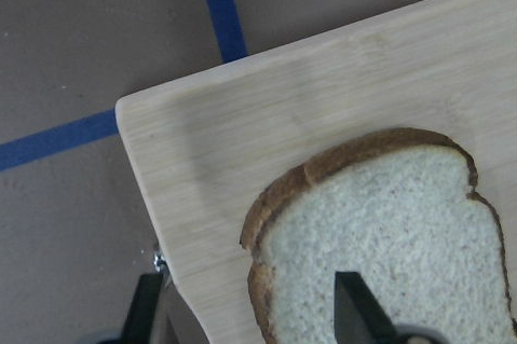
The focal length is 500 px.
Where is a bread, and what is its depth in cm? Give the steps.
Location: (385, 207)
Edges: (249, 278), (501, 235)
Apparent size = sqrt((501 - 249)^2 + (278 - 235)^2) = 256 px
Physical size ≈ 10.3 cm
Distance from the camera = focal length * physical size / apparent size = 500 * 10.3 / 256 = 20.1 cm
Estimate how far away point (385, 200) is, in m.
0.188
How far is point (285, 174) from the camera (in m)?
0.191
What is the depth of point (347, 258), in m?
0.193
